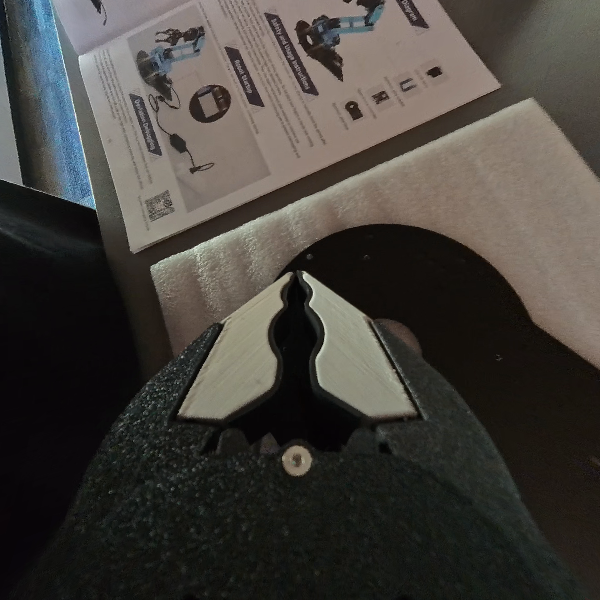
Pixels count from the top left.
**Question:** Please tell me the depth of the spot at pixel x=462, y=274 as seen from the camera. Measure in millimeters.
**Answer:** 149 millimetres

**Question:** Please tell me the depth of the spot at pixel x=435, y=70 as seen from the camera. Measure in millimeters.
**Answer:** 182 millimetres

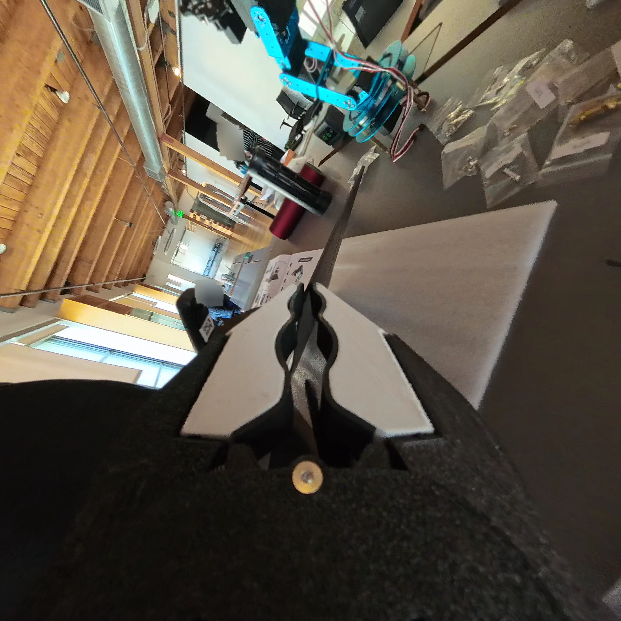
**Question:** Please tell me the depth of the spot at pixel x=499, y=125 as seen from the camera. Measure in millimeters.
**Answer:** 246 millimetres

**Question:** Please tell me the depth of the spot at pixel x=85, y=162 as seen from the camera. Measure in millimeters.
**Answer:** 4001 millimetres

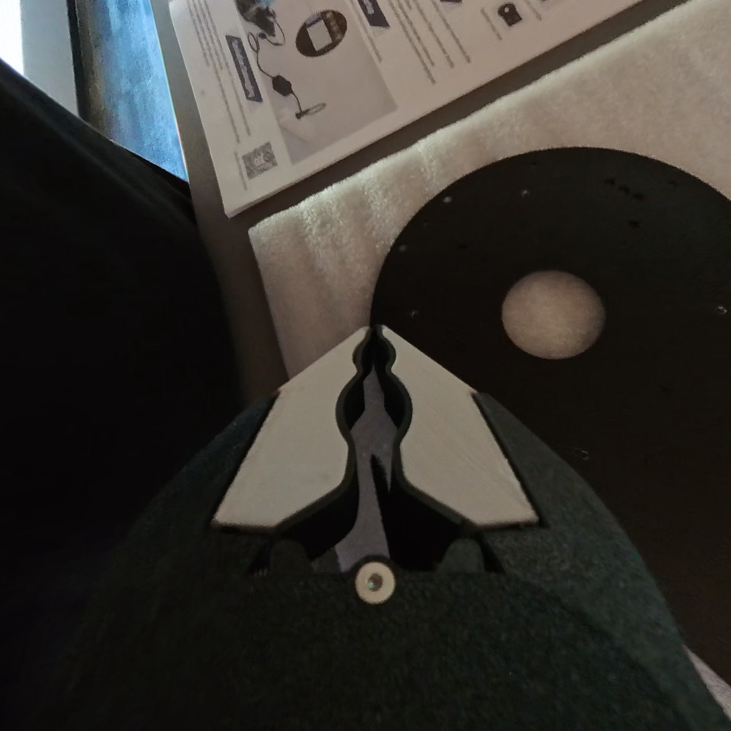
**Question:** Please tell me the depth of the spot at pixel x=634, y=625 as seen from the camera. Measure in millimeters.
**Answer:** 49 millimetres

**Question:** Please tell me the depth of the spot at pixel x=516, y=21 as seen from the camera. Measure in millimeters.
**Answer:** 181 millimetres

